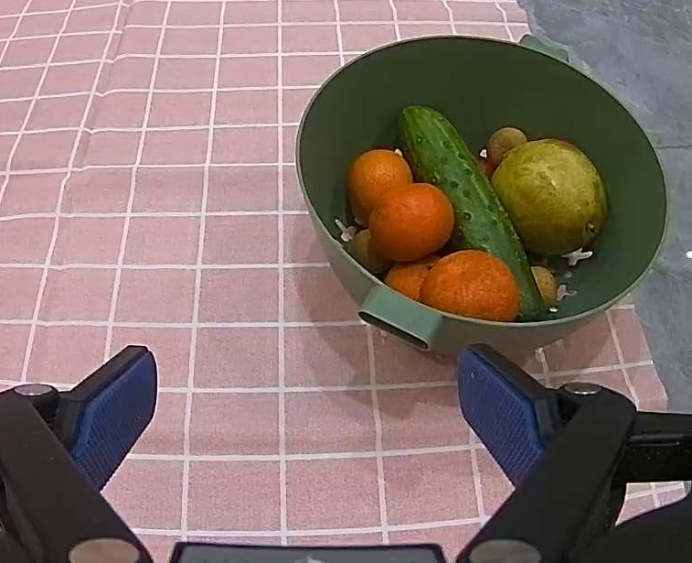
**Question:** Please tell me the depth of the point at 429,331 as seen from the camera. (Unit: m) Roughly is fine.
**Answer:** 0.28 metres from the camera.

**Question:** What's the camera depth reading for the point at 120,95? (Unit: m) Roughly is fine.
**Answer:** About 0.46 metres from the camera.

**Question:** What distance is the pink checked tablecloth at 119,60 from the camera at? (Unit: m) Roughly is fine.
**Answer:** Its depth is about 0.48 metres.

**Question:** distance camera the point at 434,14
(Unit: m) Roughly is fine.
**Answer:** It's 0.53 metres away.

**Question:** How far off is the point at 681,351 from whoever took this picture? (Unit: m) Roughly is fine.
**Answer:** Looks like 0.83 metres.

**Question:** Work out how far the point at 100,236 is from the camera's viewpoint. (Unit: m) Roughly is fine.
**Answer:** 0.39 metres or so.

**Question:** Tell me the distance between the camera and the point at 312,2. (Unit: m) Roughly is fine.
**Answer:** 0.53 metres or so.

